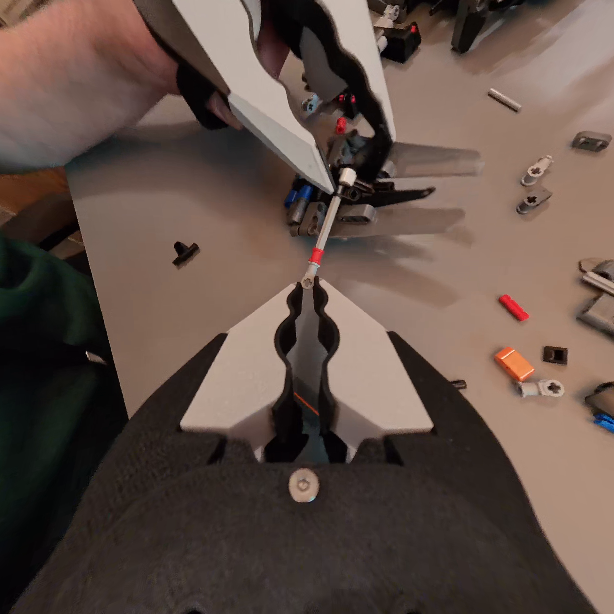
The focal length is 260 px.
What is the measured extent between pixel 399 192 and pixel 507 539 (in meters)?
0.137

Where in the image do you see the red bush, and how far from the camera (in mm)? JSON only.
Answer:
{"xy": [315, 255], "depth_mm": 146}

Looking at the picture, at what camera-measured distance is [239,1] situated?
11.2 cm

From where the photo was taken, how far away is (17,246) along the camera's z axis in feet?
0.691

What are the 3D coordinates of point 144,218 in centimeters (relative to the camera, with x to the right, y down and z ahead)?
(-14.9, -8.1, 23.6)

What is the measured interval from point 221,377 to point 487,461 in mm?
69

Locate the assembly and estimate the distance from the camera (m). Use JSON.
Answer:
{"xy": [362, 206], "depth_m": 0.143}

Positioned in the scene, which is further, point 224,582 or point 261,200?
point 261,200

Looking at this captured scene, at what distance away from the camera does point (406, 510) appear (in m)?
0.046

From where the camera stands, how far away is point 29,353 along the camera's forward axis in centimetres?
17.1

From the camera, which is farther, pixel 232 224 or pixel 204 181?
pixel 204 181

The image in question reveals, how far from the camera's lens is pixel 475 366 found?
0.136m

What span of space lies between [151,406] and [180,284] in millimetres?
156

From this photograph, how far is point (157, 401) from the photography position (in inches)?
2.72

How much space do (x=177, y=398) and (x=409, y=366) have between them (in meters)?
0.069

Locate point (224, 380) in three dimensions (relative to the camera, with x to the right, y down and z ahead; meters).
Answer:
(-0.024, 0.022, 0.075)

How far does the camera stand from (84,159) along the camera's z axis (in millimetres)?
286

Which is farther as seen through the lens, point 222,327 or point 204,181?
point 204,181

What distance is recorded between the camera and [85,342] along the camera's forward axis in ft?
0.663

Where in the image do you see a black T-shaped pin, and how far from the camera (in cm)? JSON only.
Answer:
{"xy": [185, 252], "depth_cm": 20.4}
